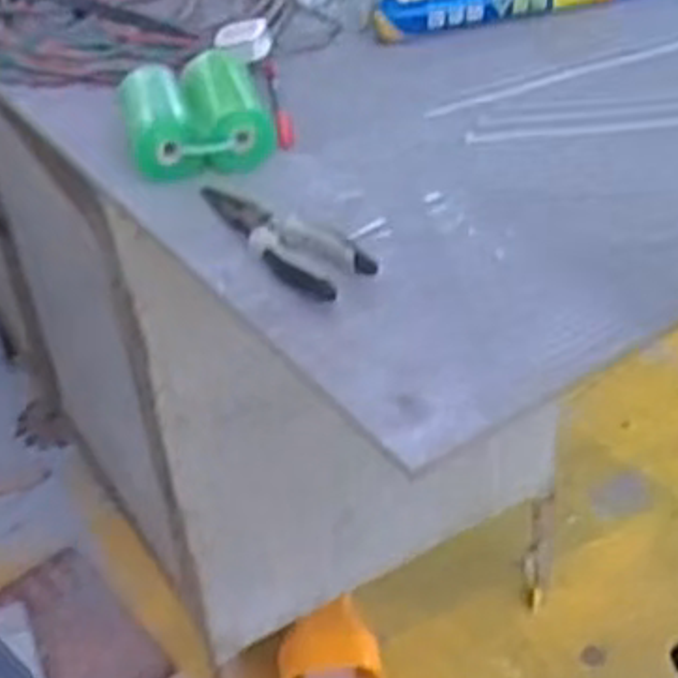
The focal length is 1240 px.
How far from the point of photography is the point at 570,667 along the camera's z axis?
179.2 centimetres

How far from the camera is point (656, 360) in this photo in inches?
87.48

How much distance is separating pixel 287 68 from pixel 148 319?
260 millimetres

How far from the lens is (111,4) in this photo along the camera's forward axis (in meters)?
1.236

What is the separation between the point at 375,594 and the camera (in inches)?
69.83

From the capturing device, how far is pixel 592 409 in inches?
85.79

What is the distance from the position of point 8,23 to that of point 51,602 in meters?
1.033

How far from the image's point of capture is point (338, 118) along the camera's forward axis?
1.075 meters

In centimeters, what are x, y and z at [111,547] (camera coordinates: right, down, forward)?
(-35.0, 32.1, 188.2)

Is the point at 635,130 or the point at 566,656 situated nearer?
the point at 635,130

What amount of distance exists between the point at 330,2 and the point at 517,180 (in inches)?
13.16

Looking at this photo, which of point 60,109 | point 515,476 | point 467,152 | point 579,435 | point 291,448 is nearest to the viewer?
point 467,152

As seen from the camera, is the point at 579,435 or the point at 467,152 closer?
the point at 467,152

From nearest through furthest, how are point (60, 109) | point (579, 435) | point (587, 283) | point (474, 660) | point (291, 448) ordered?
point (587, 283)
point (60, 109)
point (291, 448)
point (474, 660)
point (579, 435)

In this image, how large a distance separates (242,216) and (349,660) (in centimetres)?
92.9

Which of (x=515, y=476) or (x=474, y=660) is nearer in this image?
(x=515, y=476)

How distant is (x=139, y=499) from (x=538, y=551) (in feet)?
2.168

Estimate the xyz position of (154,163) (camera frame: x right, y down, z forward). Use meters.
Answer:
(-0.150, -0.142, 1.013)

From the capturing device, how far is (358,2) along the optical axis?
1.211 m

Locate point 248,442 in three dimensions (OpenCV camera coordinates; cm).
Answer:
(-9.5, 10.9, 129.2)

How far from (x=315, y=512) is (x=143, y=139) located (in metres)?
0.552

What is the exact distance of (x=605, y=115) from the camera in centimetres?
107.5

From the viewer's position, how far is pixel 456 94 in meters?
1.107
